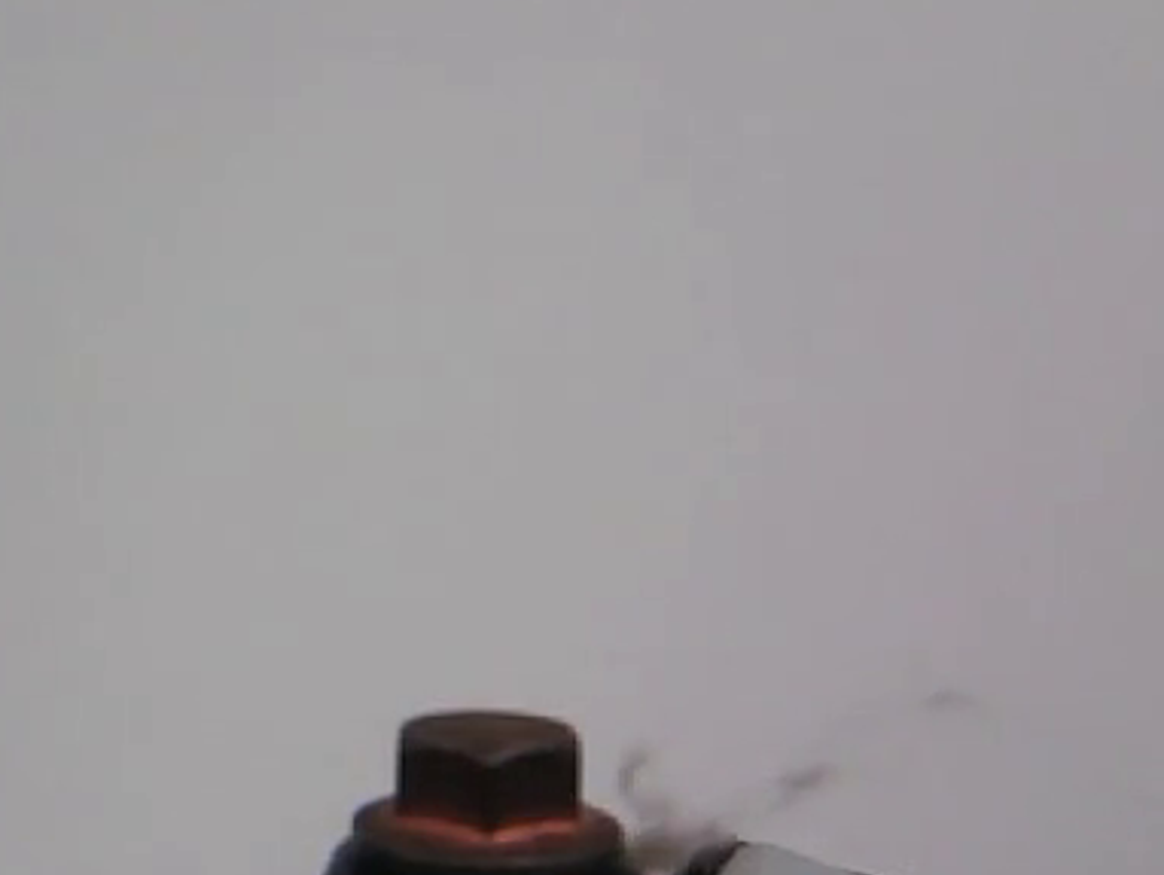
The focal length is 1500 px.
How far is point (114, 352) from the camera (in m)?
0.64
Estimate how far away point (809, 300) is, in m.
0.56
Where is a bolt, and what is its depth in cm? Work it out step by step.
Pixel: (482, 775)
Endpoints: (397, 771), (580, 771)
Size in the image = 580 - 397 = 183 px
Real size ≈ 1.3 cm
Distance = focal length · real size / size in the image = 1500 · 1.3 / 183 = 10.7 cm
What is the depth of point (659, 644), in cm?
60.3
